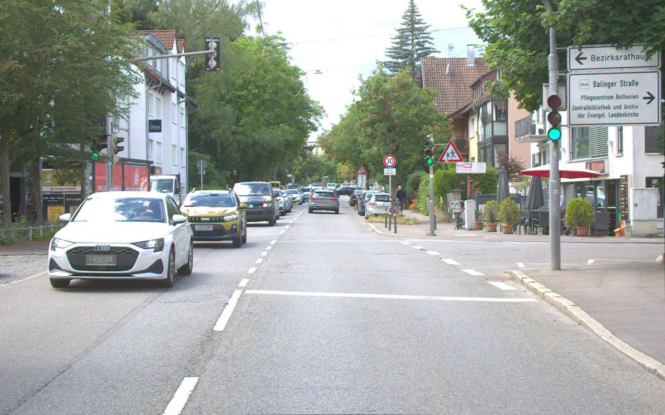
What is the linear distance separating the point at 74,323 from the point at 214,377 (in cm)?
422

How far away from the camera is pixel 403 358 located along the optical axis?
36.0 feet

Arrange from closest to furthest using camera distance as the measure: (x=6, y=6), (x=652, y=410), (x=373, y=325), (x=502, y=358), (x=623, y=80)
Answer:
(x=652, y=410) < (x=502, y=358) < (x=373, y=325) < (x=623, y=80) < (x=6, y=6)

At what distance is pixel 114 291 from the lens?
55.9ft

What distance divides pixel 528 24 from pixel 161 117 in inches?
1908

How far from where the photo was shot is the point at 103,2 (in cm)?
3157

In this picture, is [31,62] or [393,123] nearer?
[31,62]

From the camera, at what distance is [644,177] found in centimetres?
3847

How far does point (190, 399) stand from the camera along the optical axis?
8.63 m

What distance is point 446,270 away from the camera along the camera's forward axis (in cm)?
2283

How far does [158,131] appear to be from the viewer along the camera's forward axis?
6688 centimetres

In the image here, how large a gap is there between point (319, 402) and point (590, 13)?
524 inches

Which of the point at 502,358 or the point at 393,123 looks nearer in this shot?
the point at 502,358

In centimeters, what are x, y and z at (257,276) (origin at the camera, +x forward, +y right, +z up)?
(2029, -125, -124)

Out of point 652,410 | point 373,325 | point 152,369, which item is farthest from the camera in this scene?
point 373,325

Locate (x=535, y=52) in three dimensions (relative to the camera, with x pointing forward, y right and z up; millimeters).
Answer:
(22930, 3960, 2909)

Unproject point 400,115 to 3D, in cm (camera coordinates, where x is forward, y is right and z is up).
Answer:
(5548, 327, 409)

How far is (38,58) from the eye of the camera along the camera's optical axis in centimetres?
2839

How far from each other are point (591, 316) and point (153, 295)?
604 centimetres

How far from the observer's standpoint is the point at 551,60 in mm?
23175

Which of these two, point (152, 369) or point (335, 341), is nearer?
point (152, 369)

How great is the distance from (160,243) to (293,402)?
9250mm

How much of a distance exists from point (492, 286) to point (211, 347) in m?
8.82
